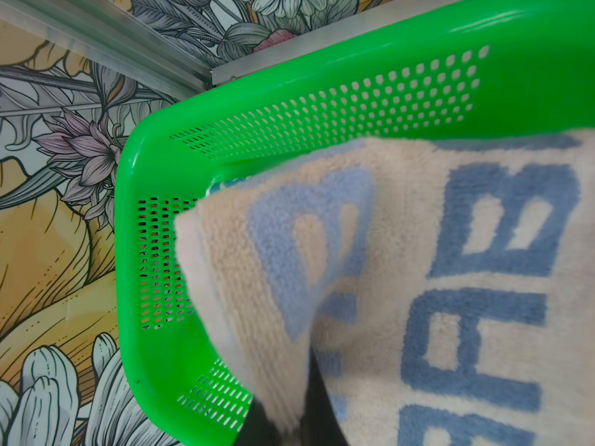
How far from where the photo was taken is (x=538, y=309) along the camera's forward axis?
0.272 feet

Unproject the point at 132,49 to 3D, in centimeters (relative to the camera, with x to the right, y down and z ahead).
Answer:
(-17.8, -17.5, 25.9)

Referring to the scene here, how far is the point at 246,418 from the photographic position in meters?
0.065

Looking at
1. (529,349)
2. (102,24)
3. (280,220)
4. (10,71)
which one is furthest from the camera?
(102,24)

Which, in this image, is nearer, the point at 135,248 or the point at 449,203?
the point at 449,203

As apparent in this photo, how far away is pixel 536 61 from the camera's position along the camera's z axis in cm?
12.2

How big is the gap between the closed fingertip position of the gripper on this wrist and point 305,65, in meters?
0.151

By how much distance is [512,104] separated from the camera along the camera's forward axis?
151 millimetres

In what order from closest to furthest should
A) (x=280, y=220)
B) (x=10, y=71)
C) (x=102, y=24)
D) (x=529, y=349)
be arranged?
(x=280, y=220), (x=529, y=349), (x=10, y=71), (x=102, y=24)

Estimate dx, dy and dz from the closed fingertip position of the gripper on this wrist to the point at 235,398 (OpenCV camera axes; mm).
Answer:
(-53, 101, 135)

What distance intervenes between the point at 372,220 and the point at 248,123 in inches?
6.32

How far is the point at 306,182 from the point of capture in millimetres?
68

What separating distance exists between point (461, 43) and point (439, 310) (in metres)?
0.123

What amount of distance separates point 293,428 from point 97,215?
0.937 feet

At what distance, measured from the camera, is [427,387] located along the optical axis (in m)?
0.093

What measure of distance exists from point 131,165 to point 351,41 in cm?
22.2

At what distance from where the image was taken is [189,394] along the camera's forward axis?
0.790 ft

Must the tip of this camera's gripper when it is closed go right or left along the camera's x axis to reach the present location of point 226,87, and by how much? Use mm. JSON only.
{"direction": "left", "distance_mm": 49}

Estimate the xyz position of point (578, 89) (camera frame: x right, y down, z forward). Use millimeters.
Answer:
(133, -59, 121)

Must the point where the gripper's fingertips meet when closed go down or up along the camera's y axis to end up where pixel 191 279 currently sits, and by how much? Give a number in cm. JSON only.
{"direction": "up", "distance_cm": 3.5}

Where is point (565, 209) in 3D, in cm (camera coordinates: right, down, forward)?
(7.8, -0.4, 7.6)

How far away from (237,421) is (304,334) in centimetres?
20.1

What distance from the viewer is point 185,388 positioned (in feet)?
0.809

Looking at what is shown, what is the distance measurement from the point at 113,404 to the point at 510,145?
1.268 ft

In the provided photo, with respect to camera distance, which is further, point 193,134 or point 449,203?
point 193,134

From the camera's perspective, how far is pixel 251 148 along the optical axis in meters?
0.246

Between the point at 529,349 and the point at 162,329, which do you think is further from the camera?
the point at 162,329
